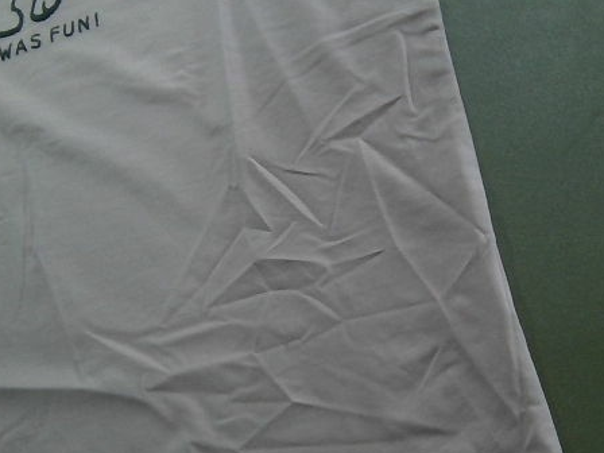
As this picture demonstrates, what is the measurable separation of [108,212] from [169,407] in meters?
0.107

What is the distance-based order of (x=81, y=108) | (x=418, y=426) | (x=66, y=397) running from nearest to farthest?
(x=418, y=426)
(x=66, y=397)
(x=81, y=108)

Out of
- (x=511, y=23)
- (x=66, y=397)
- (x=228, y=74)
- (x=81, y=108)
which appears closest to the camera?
(x=511, y=23)

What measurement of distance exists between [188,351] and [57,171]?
0.429 feet

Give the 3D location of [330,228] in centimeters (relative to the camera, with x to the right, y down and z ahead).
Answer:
(1.4, 0.1, 28.9)

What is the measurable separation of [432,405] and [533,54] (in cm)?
16.3

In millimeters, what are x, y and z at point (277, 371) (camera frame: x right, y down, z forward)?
(-11, 65, 279)

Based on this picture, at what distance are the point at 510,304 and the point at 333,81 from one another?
13.7 centimetres

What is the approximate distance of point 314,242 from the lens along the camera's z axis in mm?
290

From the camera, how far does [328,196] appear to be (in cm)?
29.4

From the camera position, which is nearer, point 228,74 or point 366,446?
point 366,446

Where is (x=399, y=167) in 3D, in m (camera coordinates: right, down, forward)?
(0.045, -0.027, 0.286)

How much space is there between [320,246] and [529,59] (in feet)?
0.418

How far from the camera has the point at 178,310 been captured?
30.2 centimetres

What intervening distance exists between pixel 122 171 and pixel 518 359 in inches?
8.60

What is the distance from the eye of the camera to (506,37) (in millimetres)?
287

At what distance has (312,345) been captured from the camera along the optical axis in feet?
0.908

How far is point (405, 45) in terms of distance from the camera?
11.89 inches

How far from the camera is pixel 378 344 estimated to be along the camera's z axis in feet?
0.877

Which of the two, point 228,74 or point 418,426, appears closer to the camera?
point 418,426

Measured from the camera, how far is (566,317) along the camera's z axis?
24.7 cm

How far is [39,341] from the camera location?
322 millimetres

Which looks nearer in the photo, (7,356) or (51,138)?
(7,356)
